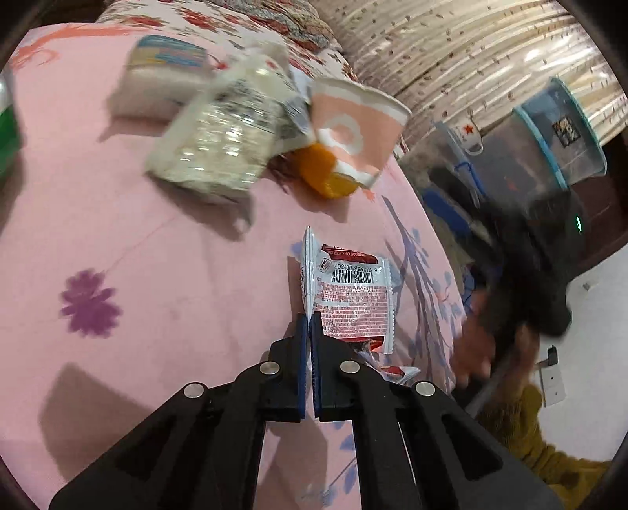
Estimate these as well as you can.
Q1. Looking at this photo, what's the depth of pixel <106, 228>?
A1. 8cm

Q2. What is the distance between pixel <308, 142> and pixel <260, 261>, measured point to point?
A2. 9cm

Q3. Which one is farther, camera-wise: pixel <133, 212> or pixel <376, 167>?
A3. pixel <376, 167>

Q4. Which of these two is further from the camera: pixel <308, 142>, pixel <277, 96>?
A4. pixel <308, 142>

